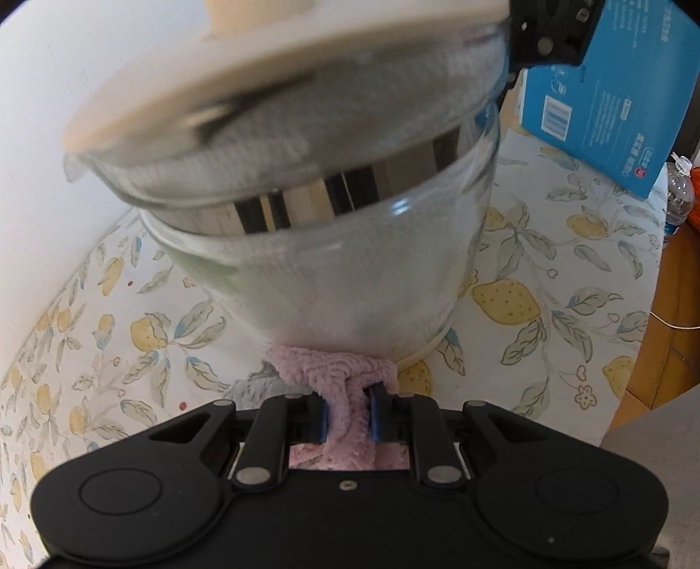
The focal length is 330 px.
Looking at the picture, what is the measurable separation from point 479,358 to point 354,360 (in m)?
0.092

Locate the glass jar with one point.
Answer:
[333, 244]

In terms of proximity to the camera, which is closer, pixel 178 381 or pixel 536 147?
pixel 178 381

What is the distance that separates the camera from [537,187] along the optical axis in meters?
0.237

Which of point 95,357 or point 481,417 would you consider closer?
point 481,417

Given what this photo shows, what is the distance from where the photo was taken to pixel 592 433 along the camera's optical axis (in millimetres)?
142

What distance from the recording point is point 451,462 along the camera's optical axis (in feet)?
0.205

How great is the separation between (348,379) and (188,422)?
0.209ft

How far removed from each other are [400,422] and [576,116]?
29.9cm

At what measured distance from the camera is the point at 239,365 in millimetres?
204

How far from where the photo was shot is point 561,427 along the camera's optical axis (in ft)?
0.488

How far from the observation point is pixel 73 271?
0.302 meters

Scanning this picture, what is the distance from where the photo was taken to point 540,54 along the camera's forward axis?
0.258ft

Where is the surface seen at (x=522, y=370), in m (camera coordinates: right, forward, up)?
(0.101, 0.171, -0.041)

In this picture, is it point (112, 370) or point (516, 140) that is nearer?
point (112, 370)

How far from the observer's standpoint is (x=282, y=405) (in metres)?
0.097

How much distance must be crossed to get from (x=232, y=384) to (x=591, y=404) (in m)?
0.226

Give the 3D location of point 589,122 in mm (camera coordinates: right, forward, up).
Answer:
(213, 200, 158)
